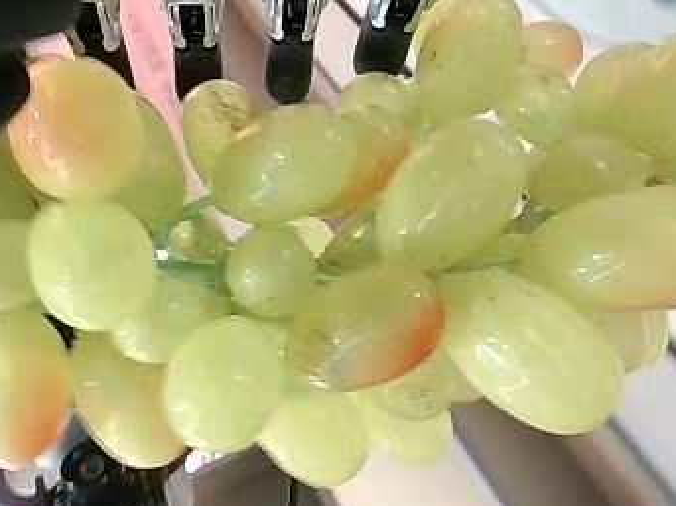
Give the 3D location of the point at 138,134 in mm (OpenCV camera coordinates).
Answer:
(-33, -19, 100)

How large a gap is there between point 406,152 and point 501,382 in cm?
3.9

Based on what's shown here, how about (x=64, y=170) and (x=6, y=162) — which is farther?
(x=6, y=162)

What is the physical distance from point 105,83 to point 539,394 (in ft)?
0.273

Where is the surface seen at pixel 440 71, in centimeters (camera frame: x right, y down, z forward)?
(2.0, -3.5, 12.6)

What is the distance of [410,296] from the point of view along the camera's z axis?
91mm

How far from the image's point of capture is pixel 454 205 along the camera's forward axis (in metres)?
0.089

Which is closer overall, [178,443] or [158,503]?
[178,443]

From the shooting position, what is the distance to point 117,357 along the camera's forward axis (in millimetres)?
111

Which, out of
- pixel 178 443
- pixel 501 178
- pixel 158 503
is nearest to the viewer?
pixel 501 178

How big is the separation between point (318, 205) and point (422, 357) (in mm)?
28

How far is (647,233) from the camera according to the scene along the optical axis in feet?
0.290

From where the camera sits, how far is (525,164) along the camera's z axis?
0.307 feet

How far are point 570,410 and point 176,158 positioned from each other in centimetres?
7.5

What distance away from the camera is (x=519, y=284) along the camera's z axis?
101 millimetres

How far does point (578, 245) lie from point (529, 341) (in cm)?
1.6

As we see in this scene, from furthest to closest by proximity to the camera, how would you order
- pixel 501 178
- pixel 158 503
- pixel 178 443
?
pixel 158 503, pixel 178 443, pixel 501 178

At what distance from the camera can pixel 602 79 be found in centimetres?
12.6

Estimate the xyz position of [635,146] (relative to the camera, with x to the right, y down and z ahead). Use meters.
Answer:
(0.052, -0.019, 0.121)

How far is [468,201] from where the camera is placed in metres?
0.089

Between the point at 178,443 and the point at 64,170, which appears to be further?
the point at 178,443

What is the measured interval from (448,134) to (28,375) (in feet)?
0.294

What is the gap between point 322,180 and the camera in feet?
0.311
